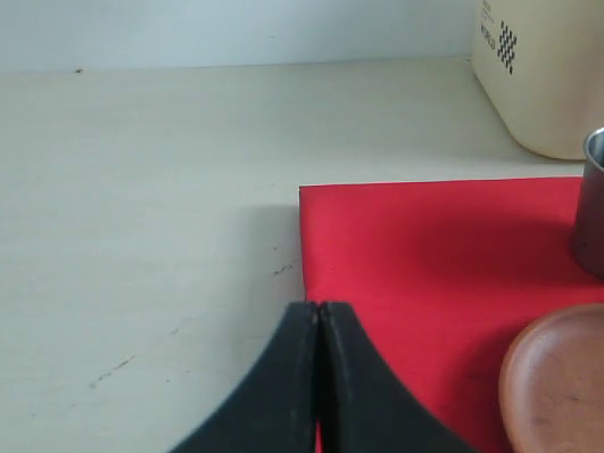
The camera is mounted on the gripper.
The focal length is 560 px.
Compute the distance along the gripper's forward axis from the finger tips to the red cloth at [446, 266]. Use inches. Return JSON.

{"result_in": 8.8}

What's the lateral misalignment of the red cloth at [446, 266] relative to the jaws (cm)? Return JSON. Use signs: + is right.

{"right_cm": 8.3}

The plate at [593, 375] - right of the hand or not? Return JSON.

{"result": true}

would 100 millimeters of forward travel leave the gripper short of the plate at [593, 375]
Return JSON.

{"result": true}

